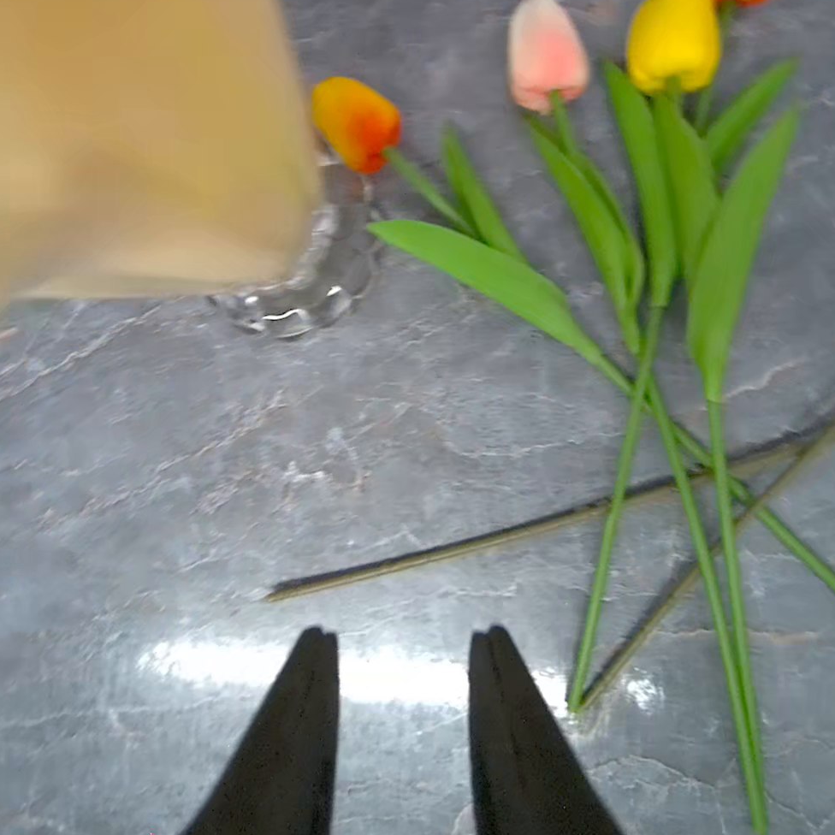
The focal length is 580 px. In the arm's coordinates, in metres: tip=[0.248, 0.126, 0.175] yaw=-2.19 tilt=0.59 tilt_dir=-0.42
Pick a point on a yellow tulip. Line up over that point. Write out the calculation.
Yellow tulip: pixel (673, 32)
Spot straight below the gripper: (449, 503)
Offset right in the picture ≈ 0.094 m
Offset up in the picture ≈ 0.183 m
Picture right, in the arm's axes = (cos(yaw), sin(yaw)) = (cos(-2.19), sin(-2.19)) = (-0.580, -0.814)
Picture up, in the arm's axes = (-sin(yaw), cos(yaw)) = (0.814, -0.580)
Move = offset right * picture right + offset up * picture up = 0.094 * (-0.580, -0.814) + 0.183 * (0.814, -0.580) = (0.094, -0.183) m
Goal = tip + move = (0.248, 0.126) + (0.094, -0.183) = (0.342, -0.057) m
Length of the move = sqrt(0.094^2 + (-0.183)^2) = 0.206 m
Already lined up (within 0.02 m)? 0.206 >= 0.02, so no
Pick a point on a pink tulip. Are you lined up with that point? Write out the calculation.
Pink tulip: pixel (549, 49)
Spot straight below the gripper: (449, 503)
Offset right in the picture ≈ 0.046 m
Offset up in the picture ≈ 0.182 m
Picture right, in the arm's axes = (cos(yaw), sin(yaw)) = (cos(-2.19), sin(-2.19)) = (-0.580, -0.814)
Picture up, in the arm's axes = (-sin(yaw), cos(yaw)) = (0.814, -0.580)
Move = offset right * picture right + offset up * picture up = 0.046 * (-0.580, -0.814) + 0.182 * (0.814, -0.580) = (0.121, -0.143) m
Goal = tip + move = (0.248, 0.126) + (0.121, -0.143) = (0.369, -0.017) m
Length of the move = sqrt(0.121^2 + (-0.143)^2) = 0.187 m
Lined up (within 0.02 m)? 0.187 >= 0.02, so no
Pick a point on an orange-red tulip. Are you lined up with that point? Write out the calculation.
Orange-red tulip: pixel (357, 126)
Spot straight below the gripper: (449, 503)
Offset right in the picture ≈ -0.038 m
Offset up in the picture ≈ 0.153 m
Picture right, in the arm's axes = (cos(yaw), sin(yaw)) = (cos(-2.19), sin(-2.19)) = (-0.580, -0.814)
Picture up, in the arm's axes = (-sin(yaw), cos(yaw)) = (0.814, -0.580)
Move = offset right * picture right + offset up * picture up = -0.038 * (-0.580, -0.814) + 0.153 * (0.814, -0.580) = (0.147, -0.058) m
Goal = tip + move = (0.248, 0.126) + (0.147, -0.058) = (0.395, 0.068) m
Length of the move = sqrt(0.147^2 + (-0.058)^2) = 0.158 m
Lined up (within 0.02 m)? 0.158 >= 0.02, so no
